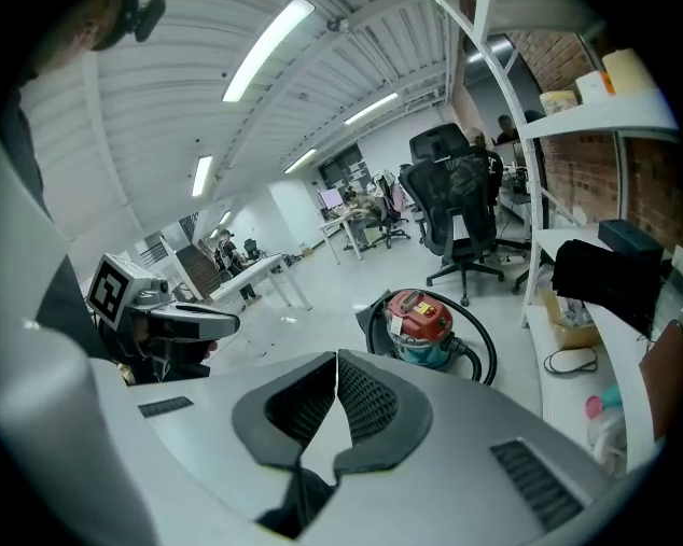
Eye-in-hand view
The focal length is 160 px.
(1) i need the depth for the vacuum cleaner located at (423, 324)
In metres, please.
Solution: Around 0.63 metres.
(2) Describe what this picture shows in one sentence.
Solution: A wide-angle view over a grey gripper shows a white-ceilinged workspace with a red vacuum cleaner on the floor, a black office chair, desks, people, and shelves against a brick wall on the right.
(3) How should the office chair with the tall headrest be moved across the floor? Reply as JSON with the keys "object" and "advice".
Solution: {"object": "office chair", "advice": "Hold the backrest and roll it slowly on its wheels, keeping clear of nearby people and furniture."}
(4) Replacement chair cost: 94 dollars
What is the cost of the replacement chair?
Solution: 94 dollars
(5) Looking at this photo, is the spot at (218, 173) farther from the camera than the spot at (447, 137)? (yes/no)
Solution: yes
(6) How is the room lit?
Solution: Brightly, by long ceiling lights
